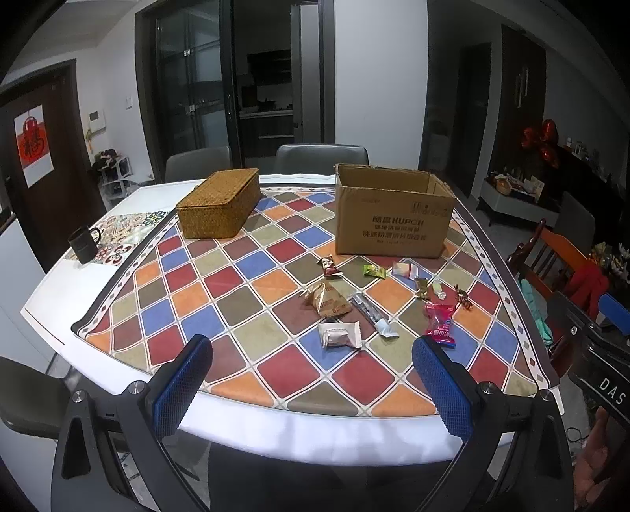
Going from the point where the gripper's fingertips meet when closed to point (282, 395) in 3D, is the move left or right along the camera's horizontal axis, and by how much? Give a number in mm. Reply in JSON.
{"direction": "left", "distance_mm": 38}

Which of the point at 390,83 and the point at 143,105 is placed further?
the point at 143,105

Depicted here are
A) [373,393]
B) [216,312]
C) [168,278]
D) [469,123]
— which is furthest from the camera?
[469,123]

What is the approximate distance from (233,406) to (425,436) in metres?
0.25

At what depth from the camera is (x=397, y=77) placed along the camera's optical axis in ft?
3.58

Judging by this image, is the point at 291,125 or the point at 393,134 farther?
the point at 291,125

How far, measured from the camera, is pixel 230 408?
0.880 ft

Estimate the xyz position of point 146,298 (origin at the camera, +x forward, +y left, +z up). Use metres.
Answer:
(0.415, 0.343, -0.063)

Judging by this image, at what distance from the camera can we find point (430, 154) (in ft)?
10.09

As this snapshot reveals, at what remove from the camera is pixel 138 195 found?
0.89 m

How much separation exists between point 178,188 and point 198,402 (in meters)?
0.90

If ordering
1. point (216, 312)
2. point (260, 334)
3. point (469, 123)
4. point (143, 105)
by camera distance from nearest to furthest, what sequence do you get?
1. point (260, 334)
2. point (216, 312)
3. point (143, 105)
4. point (469, 123)

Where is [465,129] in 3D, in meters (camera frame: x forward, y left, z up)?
(2.427, -2.102, 1.894)

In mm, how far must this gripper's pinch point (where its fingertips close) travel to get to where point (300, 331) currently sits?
243

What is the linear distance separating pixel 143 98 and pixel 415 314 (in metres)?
2.29

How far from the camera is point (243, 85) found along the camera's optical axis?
2937mm

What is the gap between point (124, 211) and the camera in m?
0.77

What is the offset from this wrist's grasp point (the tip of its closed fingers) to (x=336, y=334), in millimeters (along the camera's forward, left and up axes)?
(194, -34, -57)

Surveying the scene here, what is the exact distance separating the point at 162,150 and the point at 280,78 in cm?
231.5

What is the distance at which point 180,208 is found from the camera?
0.51 metres

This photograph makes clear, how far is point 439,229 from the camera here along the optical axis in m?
0.43

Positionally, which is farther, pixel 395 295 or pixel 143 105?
pixel 143 105

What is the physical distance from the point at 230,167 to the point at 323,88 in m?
0.84

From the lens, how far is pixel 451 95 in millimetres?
2475

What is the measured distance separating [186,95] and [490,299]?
2163 millimetres

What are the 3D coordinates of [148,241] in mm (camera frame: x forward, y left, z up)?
(574, 465, 75)

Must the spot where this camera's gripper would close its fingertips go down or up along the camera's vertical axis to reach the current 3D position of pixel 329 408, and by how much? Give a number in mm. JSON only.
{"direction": "down", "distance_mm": 143}
